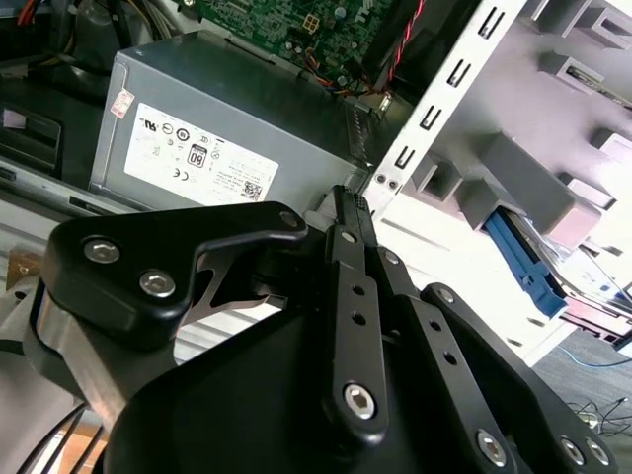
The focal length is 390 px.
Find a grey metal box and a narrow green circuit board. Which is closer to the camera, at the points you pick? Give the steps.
Grey metal box: pixel (202, 83), depth ≈ 20.4 cm
Narrow green circuit board: pixel (339, 29), depth ≈ 29.8 cm
Comparison: 20.4 < 29.8
Closer: grey metal box
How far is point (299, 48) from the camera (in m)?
0.298
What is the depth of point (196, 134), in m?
0.205
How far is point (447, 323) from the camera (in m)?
0.109
